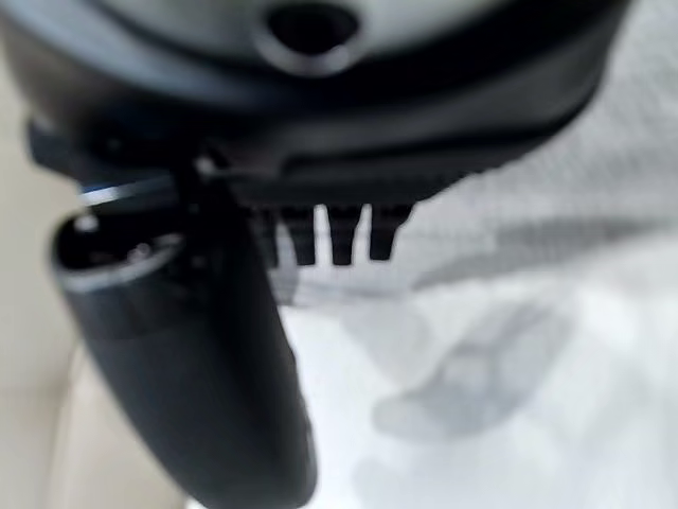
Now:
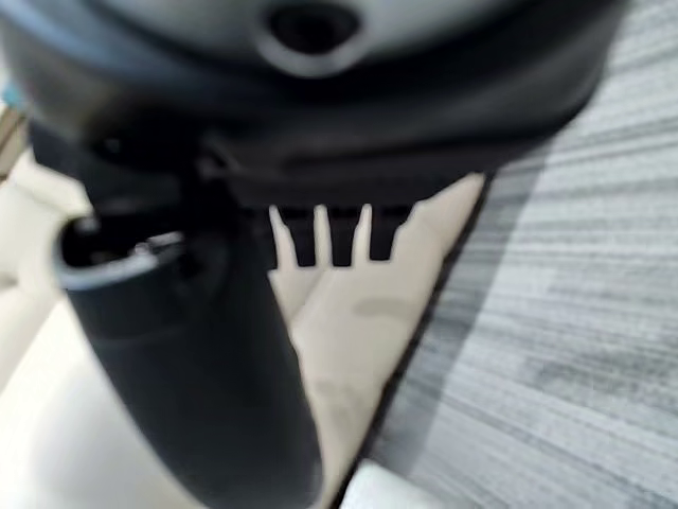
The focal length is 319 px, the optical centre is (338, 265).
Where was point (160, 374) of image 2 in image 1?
on the gripper
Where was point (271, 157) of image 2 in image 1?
on the gripper
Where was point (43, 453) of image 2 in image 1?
out of view
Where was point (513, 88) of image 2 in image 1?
on the gripper
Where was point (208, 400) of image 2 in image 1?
on the gripper
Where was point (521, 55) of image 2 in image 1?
on the gripper
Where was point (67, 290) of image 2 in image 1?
on the gripper
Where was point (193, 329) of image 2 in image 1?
on the gripper
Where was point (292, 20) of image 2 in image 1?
on the gripper
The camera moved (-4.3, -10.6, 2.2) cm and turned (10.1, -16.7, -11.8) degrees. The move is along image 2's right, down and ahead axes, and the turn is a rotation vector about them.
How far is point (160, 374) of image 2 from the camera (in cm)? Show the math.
In image 1: it moves with the camera, so can't triangulate
Estimated depth ~ 7.0 cm
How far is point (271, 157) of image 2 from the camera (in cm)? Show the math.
In image 1: it moves with the camera, so can't triangulate
Estimated depth ~ 5.7 cm
